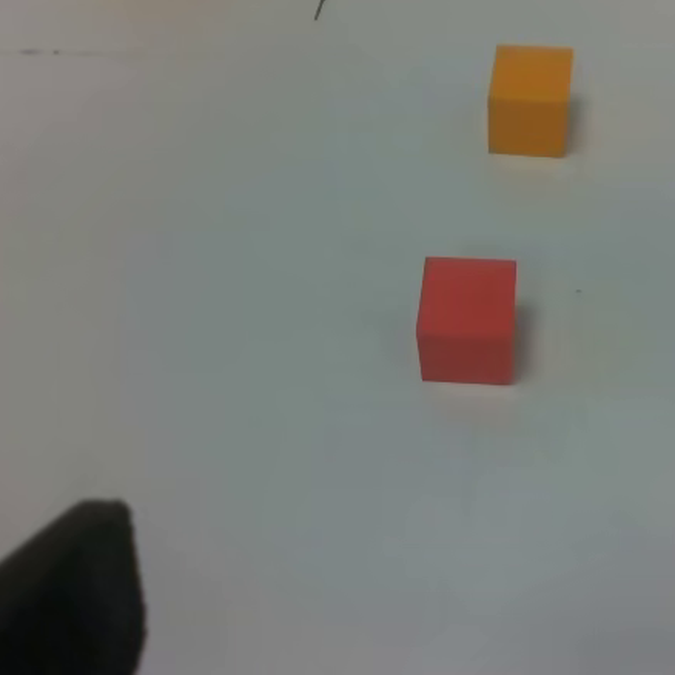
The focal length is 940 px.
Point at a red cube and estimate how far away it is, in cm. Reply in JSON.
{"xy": [467, 319], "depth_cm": 38.7}
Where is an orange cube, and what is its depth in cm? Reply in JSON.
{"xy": [530, 99], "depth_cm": 46.7}
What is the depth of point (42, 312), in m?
0.444
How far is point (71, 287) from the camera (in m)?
0.452
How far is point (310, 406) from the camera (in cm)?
40.8
